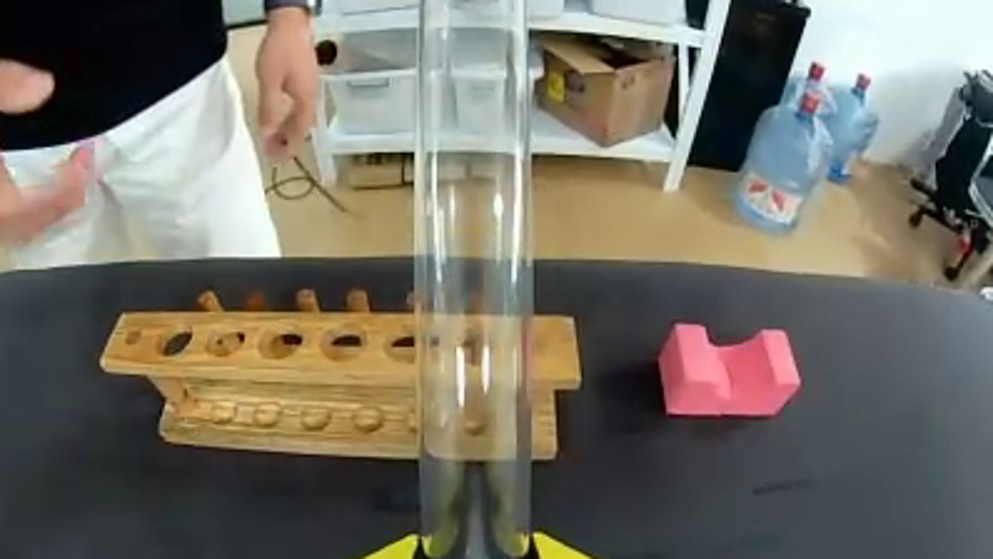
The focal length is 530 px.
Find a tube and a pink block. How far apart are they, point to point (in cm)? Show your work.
Tube: at (470, 123), depth ~ 9.2 cm
Pink block: at (709, 380), depth ~ 28.3 cm
Offset in the image plane ~ 14.2 cm
Depth offset = 28.3 - 9.2 = 19.1 cm
Distance = sqrt(offset in the image plane**2 + depth offset**2) = sqrt(14.2**2 + 19.1**2) = 23.8 cm
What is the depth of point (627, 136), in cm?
152.4
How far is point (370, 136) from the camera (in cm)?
152.6
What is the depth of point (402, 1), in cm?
115.0
